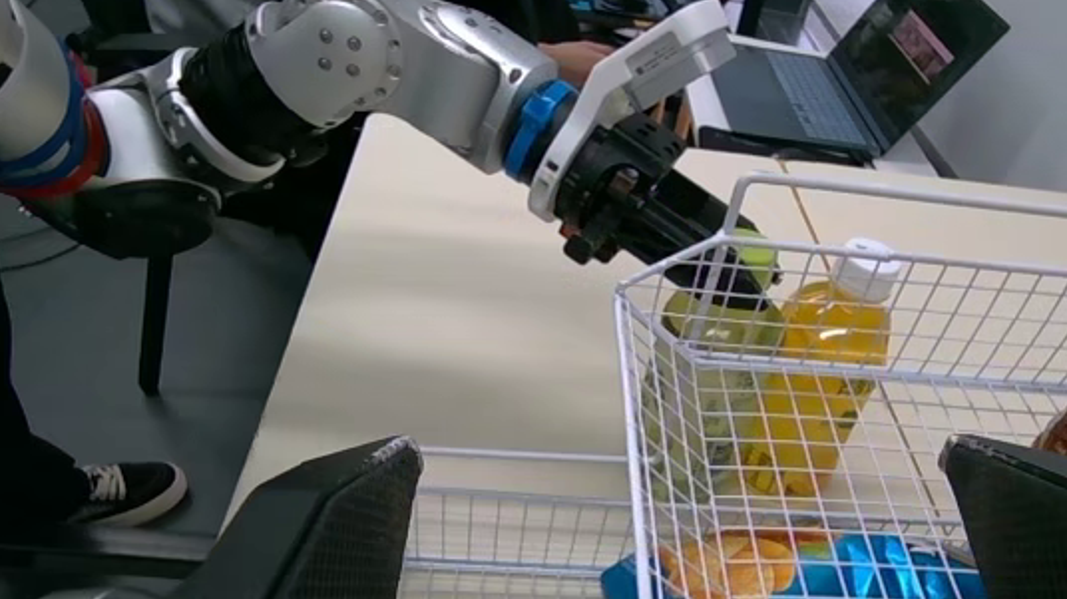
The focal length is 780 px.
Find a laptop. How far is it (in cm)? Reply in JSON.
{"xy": [853, 100], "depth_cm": 109.3}
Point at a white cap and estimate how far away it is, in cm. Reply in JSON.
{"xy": [866, 279], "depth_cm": 34.9}
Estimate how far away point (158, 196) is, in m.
0.362
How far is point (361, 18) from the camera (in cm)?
33.1
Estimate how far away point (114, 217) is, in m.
0.360
